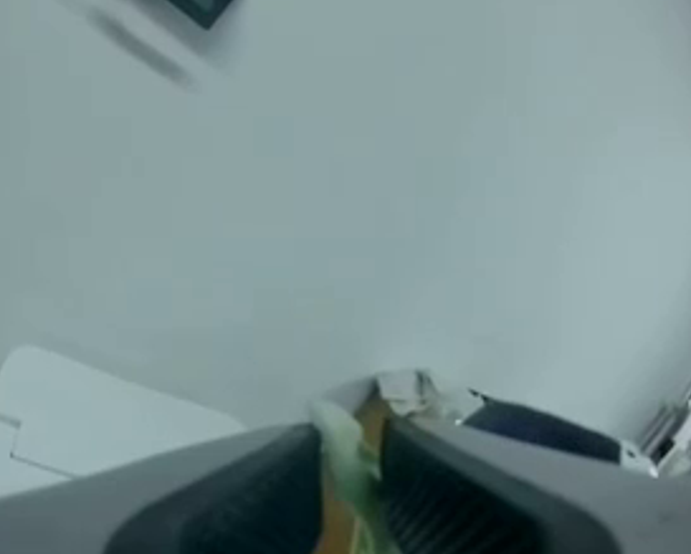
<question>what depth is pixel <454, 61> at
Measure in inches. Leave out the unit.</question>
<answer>24.6</answer>
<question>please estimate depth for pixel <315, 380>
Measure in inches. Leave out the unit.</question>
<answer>33.7</answer>
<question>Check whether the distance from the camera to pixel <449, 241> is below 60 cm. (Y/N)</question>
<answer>N.</answer>
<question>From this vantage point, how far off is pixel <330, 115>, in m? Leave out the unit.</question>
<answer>0.598</answer>
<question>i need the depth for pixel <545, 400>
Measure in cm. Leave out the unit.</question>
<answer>134.9</answer>
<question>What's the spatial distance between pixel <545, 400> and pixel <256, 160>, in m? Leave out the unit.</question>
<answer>1.364</answer>
